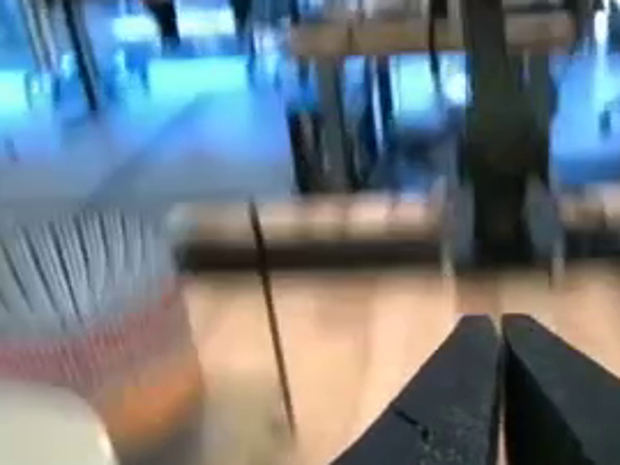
Does the surface at 303,305 lie farther from the camera than the surface at 206,49? Return JSON.
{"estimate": false}

depth from camera for the surface at 26,95
Give it in cm. Return JSON.
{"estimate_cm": 457.2}

I'm checking: the surface at 91,431 further than 60 centimetres from the camera? Return JSON.
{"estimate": false}

